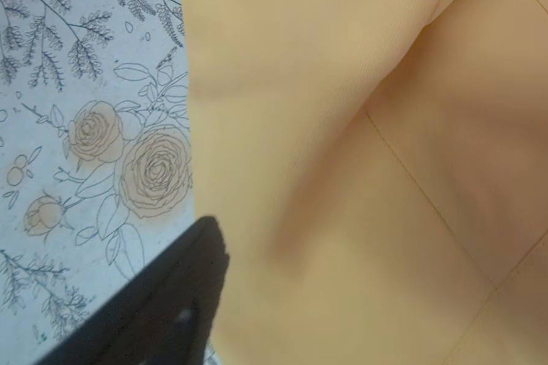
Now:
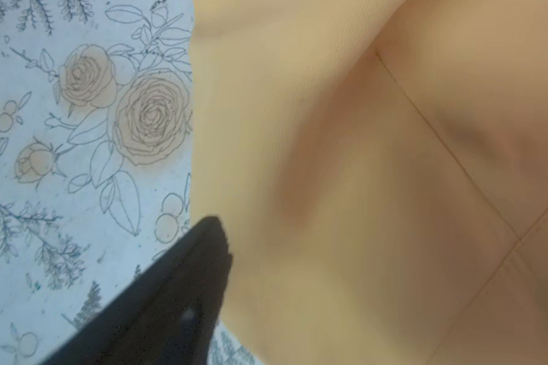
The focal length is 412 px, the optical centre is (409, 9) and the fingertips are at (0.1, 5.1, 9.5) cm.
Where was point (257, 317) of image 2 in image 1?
[252, 357]
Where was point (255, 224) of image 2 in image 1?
[252, 270]
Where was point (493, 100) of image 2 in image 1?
[472, 156]
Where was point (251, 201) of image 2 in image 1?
[248, 248]
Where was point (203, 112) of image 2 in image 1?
[204, 166]
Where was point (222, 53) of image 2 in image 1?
[224, 112]
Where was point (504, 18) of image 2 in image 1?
[482, 79]
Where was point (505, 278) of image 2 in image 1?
[484, 325]
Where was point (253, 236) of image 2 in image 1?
[250, 281]
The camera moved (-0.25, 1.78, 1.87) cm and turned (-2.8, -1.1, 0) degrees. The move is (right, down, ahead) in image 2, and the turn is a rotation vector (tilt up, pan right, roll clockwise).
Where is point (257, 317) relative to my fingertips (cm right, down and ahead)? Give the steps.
Match in image 1: (252, 357)
Lens distortion: small, but non-square pixels can throw off triangulation
Estimated depth ≈ 15.3 cm
Right of the camera ≈ -5.6 cm
Down from the camera ≈ 10.7 cm
Offset = (right, down, depth) - fingertips = (-5.6, 10.7, 15.3) - (0.1, 5.1, 9.5) = (-5.7, 5.6, 5.8) cm
Would the fingertips close on that exact spot? no
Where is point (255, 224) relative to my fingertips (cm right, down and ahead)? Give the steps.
Match in image 1: (252, 270)
Lens distortion: small, but non-square pixels can throw off triangulation
Estimated depth ≈ 15.7 cm
Right of the camera ≈ -5.8 cm
Down from the camera ≈ 7.6 cm
Offset = (right, down, depth) - fingertips = (-5.8, 7.6, 15.7) - (0.1, 5.1, 9.5) = (-5.9, 2.5, 6.2) cm
Would the fingertips close on that exact spot? no
